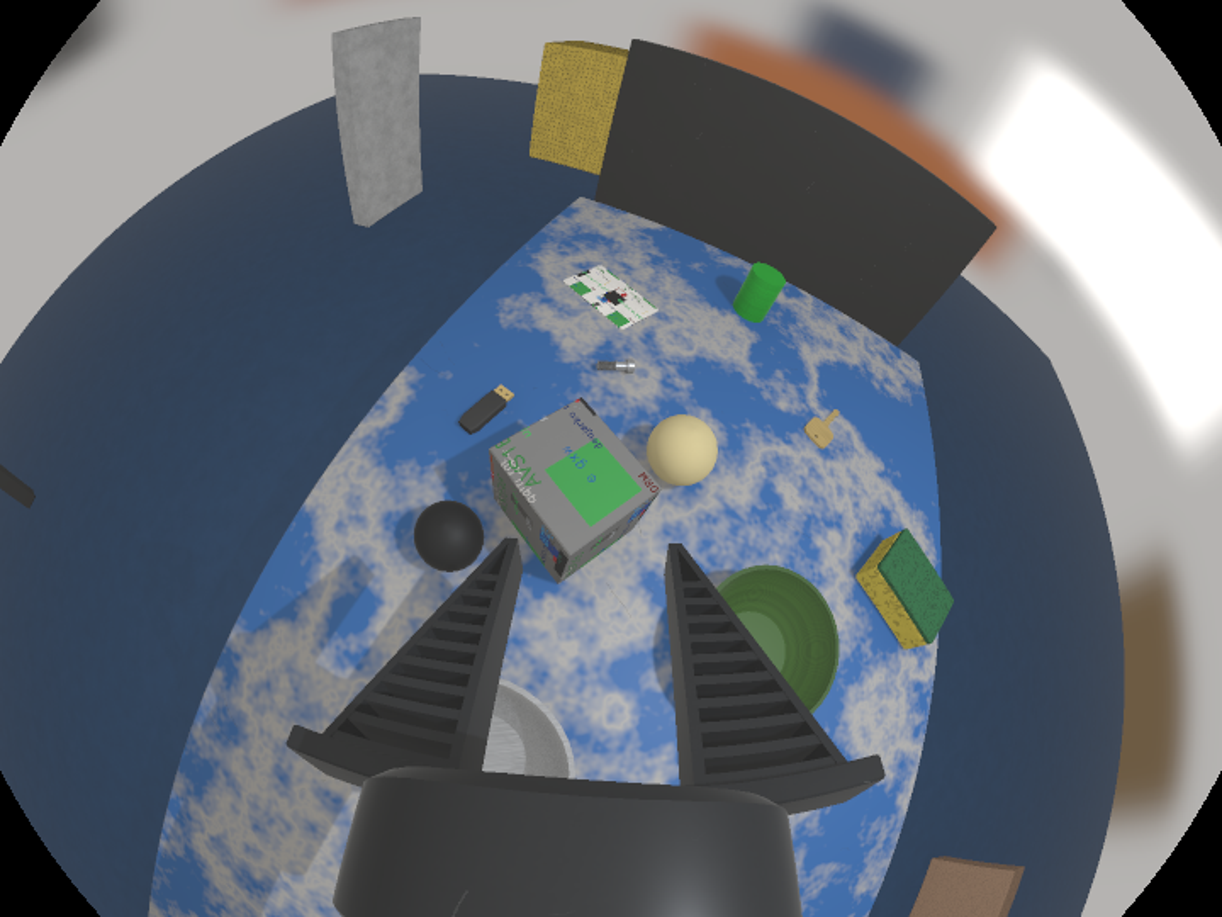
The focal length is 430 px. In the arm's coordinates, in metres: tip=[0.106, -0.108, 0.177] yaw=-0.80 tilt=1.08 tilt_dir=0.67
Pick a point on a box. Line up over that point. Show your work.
Box: pixel (569, 488)
Where the gripper would land if lowered vertically: (555, 619)
Gap right in the image ≈ -0.003 m
Gap up in the image ≈ 0.057 m
Image right, in the arm's axes = (cos(yaw), sin(yaw)) = (cos(-0.80), sin(-0.80)) = (0.697, -0.717)
Image up, in the arm's axes = (-sin(yaw), cos(yaw)) = (0.717, 0.697)
Move = gap right × image right + gap up × image up = -0.003 × (0.697, -0.717) + 0.057 × (0.717, 0.697) = (0.039, 0.042) m
Target = tip + move = (0.106, -0.108) + (0.039, 0.042) = (0.145, -0.066) m
Distance to move = √(0.039² + 0.042²) = 0.057 m
Lined up already (within 0.02 m)? 0.057 ≥ 0.02, so no
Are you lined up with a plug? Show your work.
Plug: pixel (486, 410)
Where the gripper would land if lowered vertically: (555, 619)
Gap right in the image ≈ -0.064 m
Gap up in the image ≈ 0.140 m
Image right, in the arm's axes = (cos(yaw), sin(yaw)) = (cos(-0.80), sin(-0.80)) = (0.697, -0.717)
Image up, in the arm's axes = (-sin(yaw), cos(yaw)) = (0.717, 0.697)
Move = gap right × image right + gap up × image up = -0.064 × (0.697, -0.717) + 0.140 × (0.717, 0.697) = (0.056, 0.143) m
Target = tip + move = (0.106, -0.108) + (0.056, 0.143) = (0.162, 0.035) m
Distance to move = √(0.056² + 0.143²) = 0.154 m
Lined up (within 0.02 m)? 0.154 ≥ 0.02, so no
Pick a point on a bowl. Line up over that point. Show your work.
Bowl: pixel (788, 627)
Where the gripper would land if lowered vertically: (555, 619)
Gap right in the image ≈ 0.160 m
Gap up in the image ≈ -0.005 m
Image right, in the arm's axes = (cos(yaw), sin(yaw)) = (cos(-0.80), sin(-0.80)) = (0.697, -0.717)
Image up, in the arm's axes = (-sin(yaw), cos(yaw)) = (0.717, 0.697)
Move = gap right × image right + gap up × image up = 0.160 × (0.697, -0.717) + (-0.005) × (0.717, 0.697) = (0.108, -0.118) m
Target = tip + move = (0.106, -0.108) + (0.108, -0.118) = (0.214, -0.226) m
Distance to move = √(0.108² + (-0.118)²) = 0.160 m
Lined up already (within 0.02 m)? 0.160 ≥ 0.02, so no
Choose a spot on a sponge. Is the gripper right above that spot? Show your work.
Sponge: pixel (907, 590)
Where the gripper would land if lowered vertically: (555, 619)
Gap right in the image ≈ 0.265 m
Gap up in the image ≈ 0.013 m
Image right, in the arm's axes = (cos(yaw), sin(yaw)) = (cos(-0.80), sin(-0.80)) = (0.697, -0.717)
Image up, in the arm's axes = (-sin(yaw), cos(yaw)) = (0.717, 0.697)
Move = gap right × image right + gap up × image up = 0.265 × (0.697, -0.717) + 0.013 × (0.717, 0.697) = (0.194, -0.181) m
Target = tip + move = (0.106, -0.108) + (0.194, -0.181) = (0.300, -0.289) m
Distance to move = √(0.194² + (-0.181)²) = 0.265 m
Lined up (within 0.02 m)? 0.265 ≥ 0.02, so no
